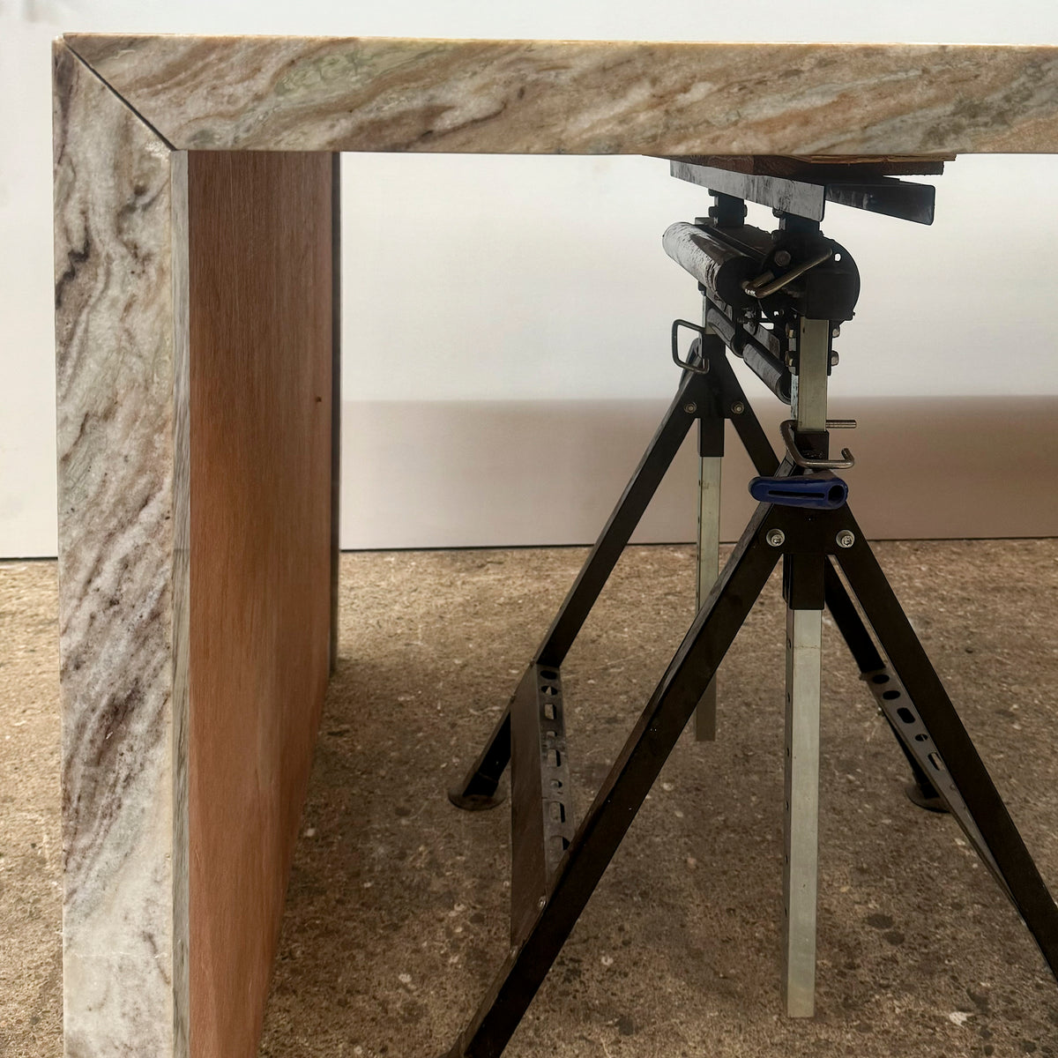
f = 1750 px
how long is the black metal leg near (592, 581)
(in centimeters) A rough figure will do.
Roughly 61 centimeters.
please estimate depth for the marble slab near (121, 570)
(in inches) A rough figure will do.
Roughly 45 inches from the viewpoint.
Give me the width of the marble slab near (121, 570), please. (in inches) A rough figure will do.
Approximately 3 inches.
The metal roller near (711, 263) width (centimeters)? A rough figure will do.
Approximately 4 centimeters.
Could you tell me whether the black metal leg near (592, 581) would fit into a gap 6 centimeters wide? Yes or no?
Yes.
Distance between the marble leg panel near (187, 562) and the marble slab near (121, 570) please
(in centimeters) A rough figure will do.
Just about 6 centimeters.
